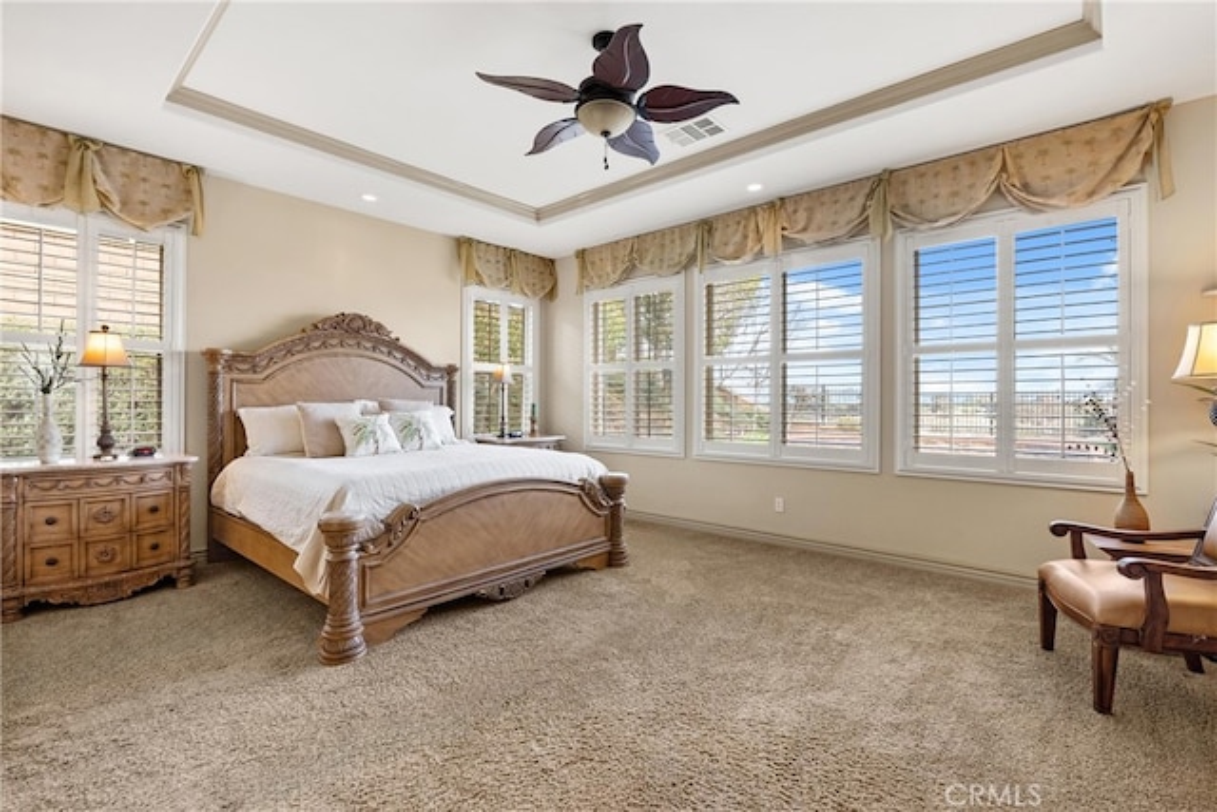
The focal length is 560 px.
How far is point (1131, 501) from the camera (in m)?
2.896
